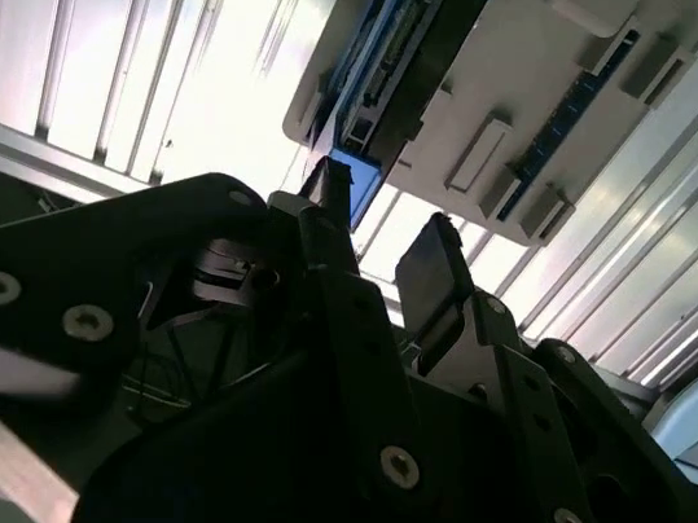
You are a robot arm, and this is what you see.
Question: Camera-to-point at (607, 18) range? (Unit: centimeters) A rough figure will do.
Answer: Depth: 17 centimetres.

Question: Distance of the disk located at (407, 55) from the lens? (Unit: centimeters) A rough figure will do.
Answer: Approximately 17 centimetres.

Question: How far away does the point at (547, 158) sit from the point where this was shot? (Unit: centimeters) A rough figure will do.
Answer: 32 centimetres, roughly.

